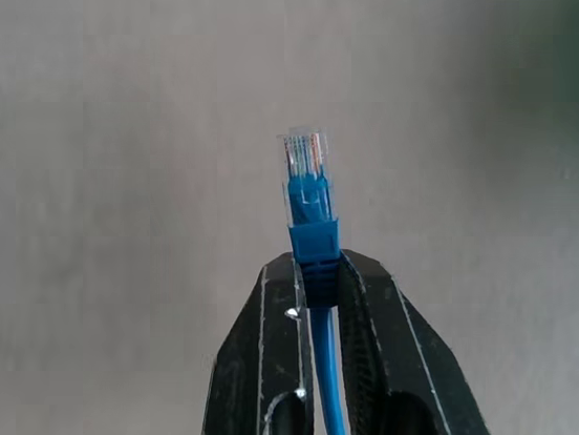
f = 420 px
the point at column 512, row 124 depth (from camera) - 13.0 cm.
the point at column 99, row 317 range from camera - 12.9 cm.
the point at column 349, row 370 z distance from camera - 7.6 cm.
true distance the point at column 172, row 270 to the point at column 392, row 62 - 9.4 cm.
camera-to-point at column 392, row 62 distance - 12.8 cm.
